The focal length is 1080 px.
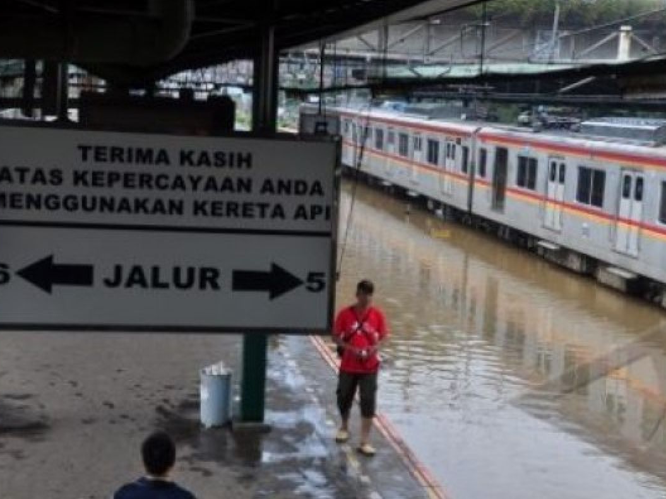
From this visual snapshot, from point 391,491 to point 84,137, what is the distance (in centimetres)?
403

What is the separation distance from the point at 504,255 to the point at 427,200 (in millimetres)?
10677

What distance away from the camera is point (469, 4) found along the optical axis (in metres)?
8.48

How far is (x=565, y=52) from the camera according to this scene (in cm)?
2926

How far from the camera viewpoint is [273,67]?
9.63 metres

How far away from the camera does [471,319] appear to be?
64.0ft

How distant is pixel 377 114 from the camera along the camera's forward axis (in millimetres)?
44331

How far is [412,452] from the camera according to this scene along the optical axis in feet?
35.6

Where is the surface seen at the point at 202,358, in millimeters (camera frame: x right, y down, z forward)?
(-1686, 1408, 14014)

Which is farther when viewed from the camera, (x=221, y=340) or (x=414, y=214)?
(x=414, y=214)

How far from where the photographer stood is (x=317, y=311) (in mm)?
7511

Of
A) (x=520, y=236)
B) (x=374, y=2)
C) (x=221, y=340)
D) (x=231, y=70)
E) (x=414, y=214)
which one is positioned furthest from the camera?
(x=231, y=70)

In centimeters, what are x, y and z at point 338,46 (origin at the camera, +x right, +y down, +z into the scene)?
(14, -494, 2639)

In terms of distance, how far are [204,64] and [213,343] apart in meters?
6.08

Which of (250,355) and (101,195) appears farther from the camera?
(250,355)

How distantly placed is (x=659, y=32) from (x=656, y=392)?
13.8m

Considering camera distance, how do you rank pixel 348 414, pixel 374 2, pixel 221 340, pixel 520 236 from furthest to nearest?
pixel 520 236
pixel 221 340
pixel 348 414
pixel 374 2

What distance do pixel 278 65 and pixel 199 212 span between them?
335 cm

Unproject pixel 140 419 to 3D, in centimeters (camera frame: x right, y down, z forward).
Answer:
(-194, 171, 1089)

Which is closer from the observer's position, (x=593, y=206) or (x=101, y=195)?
(x=101, y=195)

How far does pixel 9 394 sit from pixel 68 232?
4.87m

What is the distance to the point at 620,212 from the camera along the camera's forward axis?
22553 mm

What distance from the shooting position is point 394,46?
2798 cm
